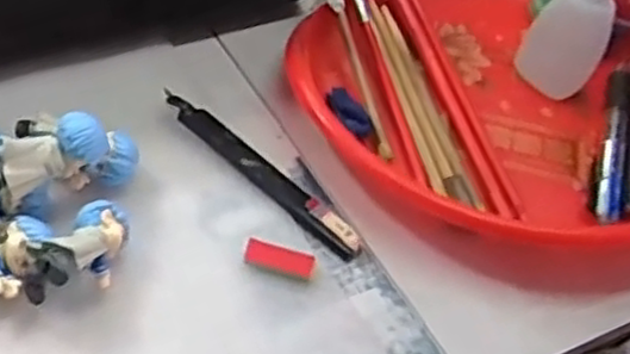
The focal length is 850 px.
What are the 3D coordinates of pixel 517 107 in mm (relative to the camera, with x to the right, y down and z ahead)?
(118, -41, 528)

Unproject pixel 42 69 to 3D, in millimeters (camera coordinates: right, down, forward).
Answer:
(-156, -61, 467)

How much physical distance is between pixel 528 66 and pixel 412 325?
0.672ft

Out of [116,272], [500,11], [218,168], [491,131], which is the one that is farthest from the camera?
[500,11]

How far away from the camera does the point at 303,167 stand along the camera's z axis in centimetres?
47.7

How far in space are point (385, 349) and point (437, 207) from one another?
7.9cm

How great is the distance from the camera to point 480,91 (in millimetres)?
529

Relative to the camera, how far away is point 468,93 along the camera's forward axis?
0.524 m

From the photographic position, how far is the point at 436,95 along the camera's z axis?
519mm

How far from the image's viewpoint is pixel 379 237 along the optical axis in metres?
0.454

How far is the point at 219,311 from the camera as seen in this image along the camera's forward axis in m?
0.404

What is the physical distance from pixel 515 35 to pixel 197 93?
0.704 feet

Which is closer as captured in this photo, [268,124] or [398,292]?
[398,292]

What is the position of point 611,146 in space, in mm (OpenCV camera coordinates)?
(165, -18, 511)

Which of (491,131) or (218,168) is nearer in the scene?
(218,168)

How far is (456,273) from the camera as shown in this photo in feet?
1.488

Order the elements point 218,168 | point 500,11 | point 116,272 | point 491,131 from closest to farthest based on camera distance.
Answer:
1. point 116,272
2. point 218,168
3. point 491,131
4. point 500,11

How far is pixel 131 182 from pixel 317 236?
0.327ft

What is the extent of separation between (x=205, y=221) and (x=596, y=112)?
24.9cm

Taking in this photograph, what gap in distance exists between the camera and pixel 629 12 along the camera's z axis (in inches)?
22.81

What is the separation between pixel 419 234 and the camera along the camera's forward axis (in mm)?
455

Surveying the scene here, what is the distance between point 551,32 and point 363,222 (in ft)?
0.550
